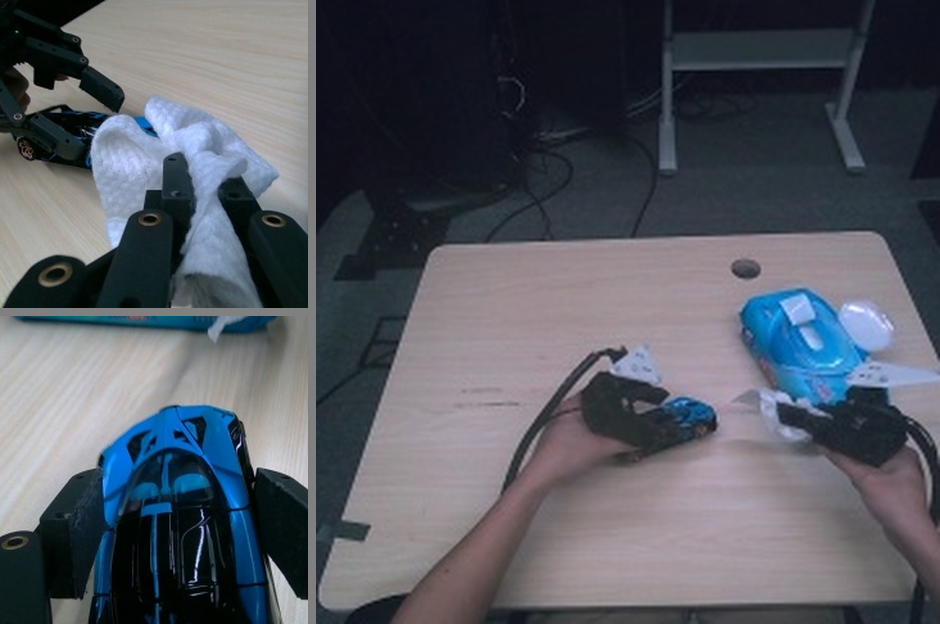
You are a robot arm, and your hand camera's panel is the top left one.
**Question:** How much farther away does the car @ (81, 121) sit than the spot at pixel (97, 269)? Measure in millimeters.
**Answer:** Approximately 184 mm.

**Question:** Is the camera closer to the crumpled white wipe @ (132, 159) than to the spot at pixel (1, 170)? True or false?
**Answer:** True.

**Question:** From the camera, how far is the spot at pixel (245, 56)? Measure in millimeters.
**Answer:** Approximately 302 mm.

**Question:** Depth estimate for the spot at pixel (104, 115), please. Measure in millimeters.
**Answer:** Approximately 256 mm.

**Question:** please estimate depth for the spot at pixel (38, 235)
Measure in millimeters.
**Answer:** Approximately 225 mm.

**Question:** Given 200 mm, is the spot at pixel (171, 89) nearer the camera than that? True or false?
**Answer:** False.

